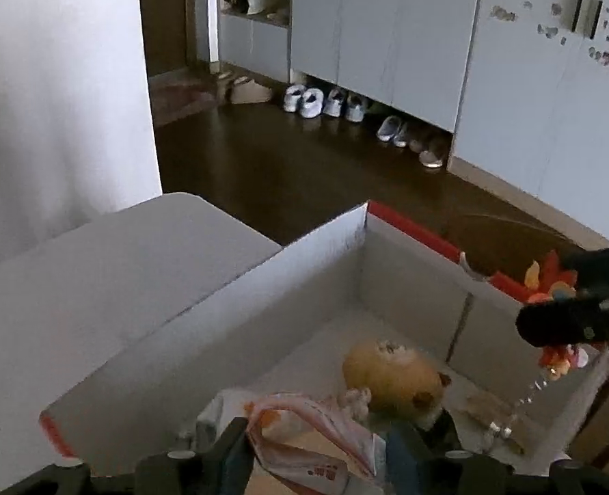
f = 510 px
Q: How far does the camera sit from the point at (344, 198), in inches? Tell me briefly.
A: The point at (344, 198) sits 78 inches from the camera.
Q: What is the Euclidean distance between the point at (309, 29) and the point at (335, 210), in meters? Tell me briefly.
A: Measured point to point, the point at (309, 29) and the point at (335, 210) are 1.04 meters apart.
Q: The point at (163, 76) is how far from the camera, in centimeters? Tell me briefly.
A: The point at (163, 76) appears at a camera distance of 294 centimeters.
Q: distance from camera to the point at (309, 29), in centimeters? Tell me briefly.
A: In camera coordinates, the point at (309, 29) has a depth of 236 centimeters.
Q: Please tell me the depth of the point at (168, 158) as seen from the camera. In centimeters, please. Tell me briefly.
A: The point at (168, 158) sits 221 centimeters from the camera.
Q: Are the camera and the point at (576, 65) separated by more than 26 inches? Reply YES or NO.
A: YES.
